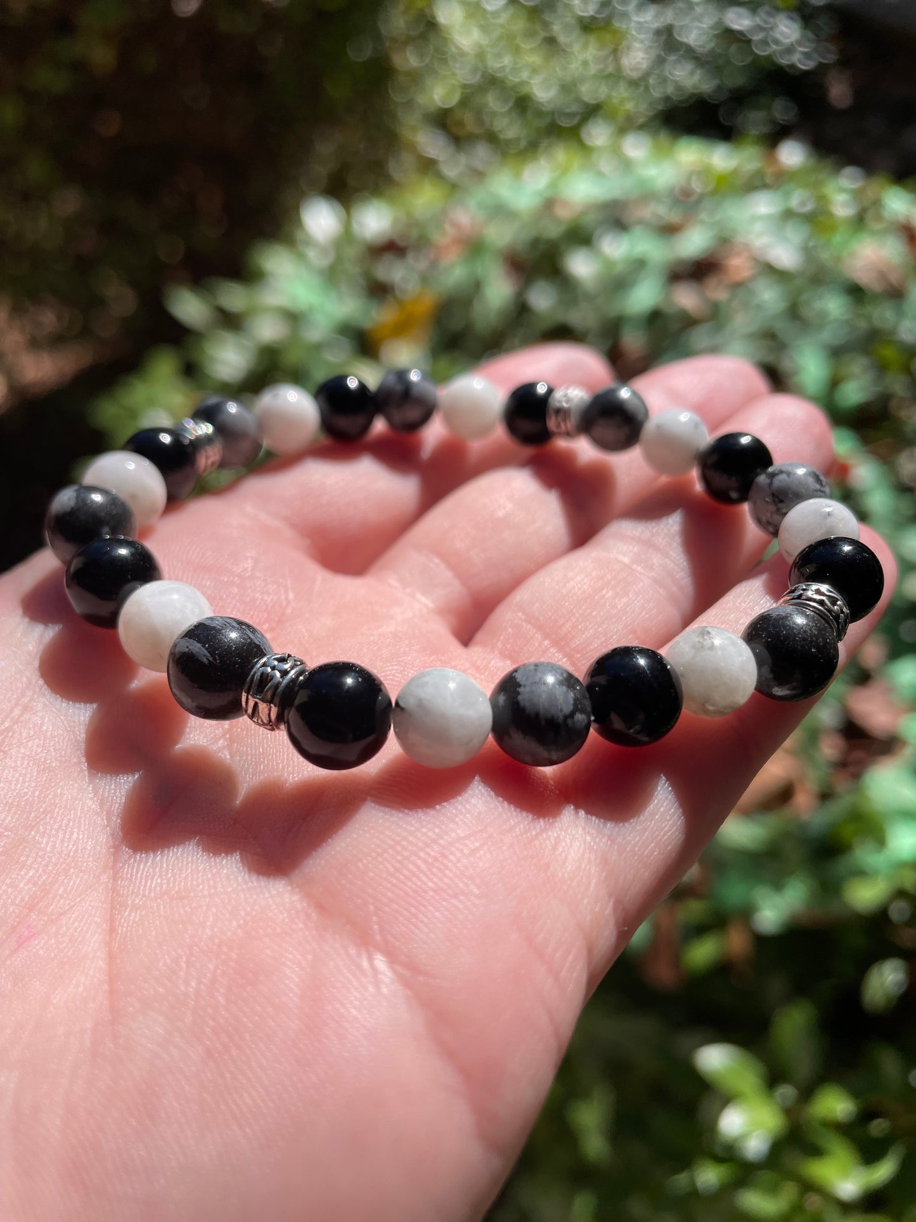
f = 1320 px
Please tell me the depth of the black bead near (338,715) as seen from the camera. Answer in a sentence. Answer: The depth is 101 mm.
please estimate depth for the stretch bracelet near (442,693)
Tell me briefly. Answer: Maybe 103 mm.
Can you measure the stretch bracelet near (442,693) to the white moonstone bead near (441,718)? Answer in a sentence. Answer: It comes to 2 mm.
Does the white moonstone bead near (441,718) lie farther from the camera than the spot at pixel (248,498)? Answer: no
Any idea how far the silver spacer bead near (271,689) is from the spot at pixel (639,831)? Tell me briefly. Answer: Best guess: 31 mm.
For this photo, is the spot at pixel (914,927) or the spot at pixel (639,831) closer to the camera? Tell me briefly. Answer: The spot at pixel (639,831), by the look of it.
Compute the depth of the silver spacer bead near (271,689) in camera coordinates. Answer in a sentence. Answer: Its depth is about 105 mm.
